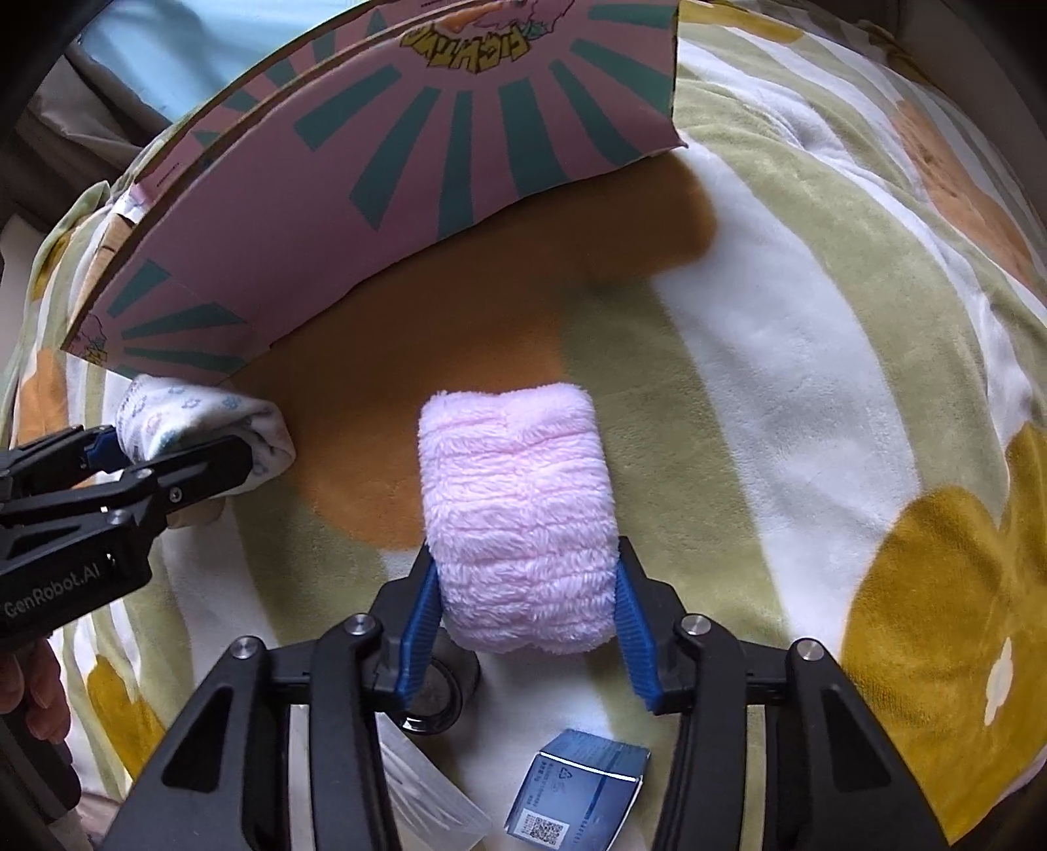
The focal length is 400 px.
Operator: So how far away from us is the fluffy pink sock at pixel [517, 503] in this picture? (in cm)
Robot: Somewhere near 10.2 centimetres.
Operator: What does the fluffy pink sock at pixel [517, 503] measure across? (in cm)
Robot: Somewhere near 5.0 centimetres.
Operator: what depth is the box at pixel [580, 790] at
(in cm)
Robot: Maybe 8.9 centimetres.
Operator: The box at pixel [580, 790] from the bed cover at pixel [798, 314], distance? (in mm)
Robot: 175 millimetres
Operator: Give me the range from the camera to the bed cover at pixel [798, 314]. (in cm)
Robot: Depth: 11.4 centimetres.
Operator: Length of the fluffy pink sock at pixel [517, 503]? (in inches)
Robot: I'd put the fluffy pink sock at pixel [517, 503] at 2.9 inches.
